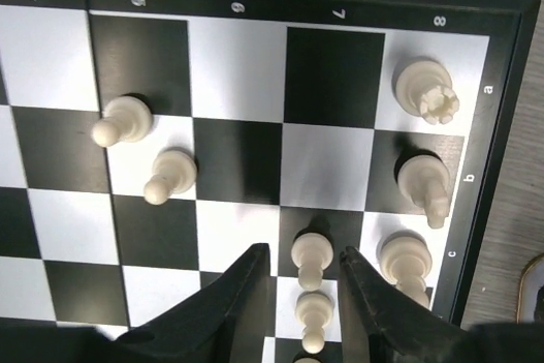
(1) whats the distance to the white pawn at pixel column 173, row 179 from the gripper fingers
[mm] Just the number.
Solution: 49
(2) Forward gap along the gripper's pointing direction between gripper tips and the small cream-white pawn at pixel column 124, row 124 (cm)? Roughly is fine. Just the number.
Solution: 3
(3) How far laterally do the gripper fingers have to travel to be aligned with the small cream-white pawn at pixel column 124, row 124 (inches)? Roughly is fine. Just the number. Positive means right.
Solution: -2
